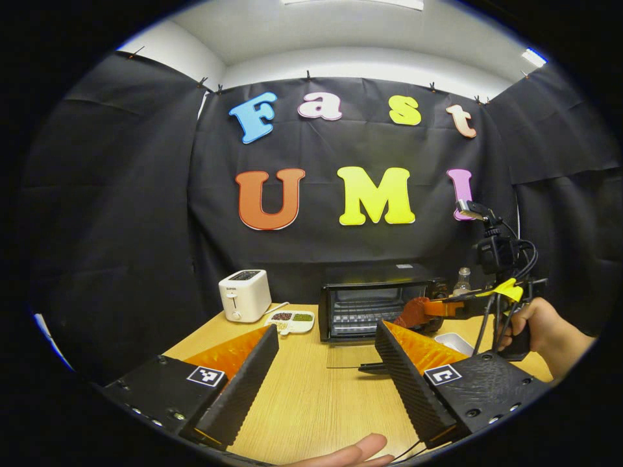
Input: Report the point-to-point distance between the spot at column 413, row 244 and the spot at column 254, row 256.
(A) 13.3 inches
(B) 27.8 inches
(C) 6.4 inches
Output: (B) 27.8 inches
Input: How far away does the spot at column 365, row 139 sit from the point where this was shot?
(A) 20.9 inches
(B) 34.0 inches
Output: (B) 34.0 inches
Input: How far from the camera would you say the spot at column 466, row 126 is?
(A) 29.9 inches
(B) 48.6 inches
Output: (A) 29.9 inches
